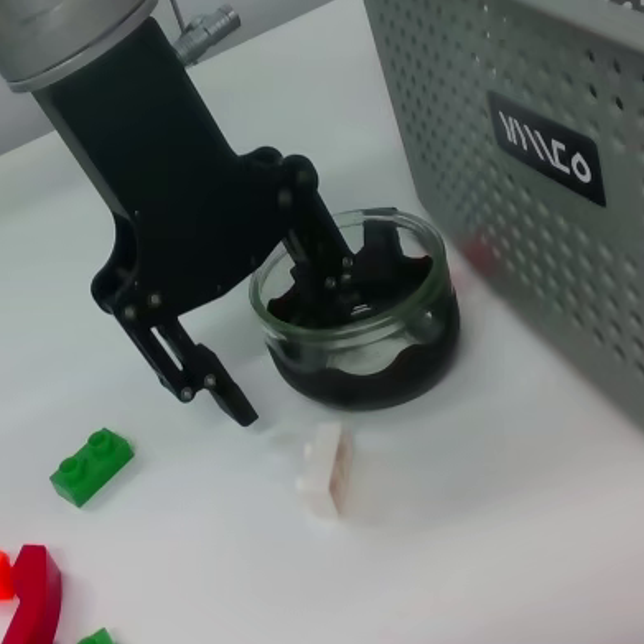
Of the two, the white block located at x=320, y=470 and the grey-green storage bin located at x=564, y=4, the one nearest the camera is the grey-green storage bin.
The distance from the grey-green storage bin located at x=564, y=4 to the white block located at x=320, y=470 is 17.3 cm.
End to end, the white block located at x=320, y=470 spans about 3.5 cm.
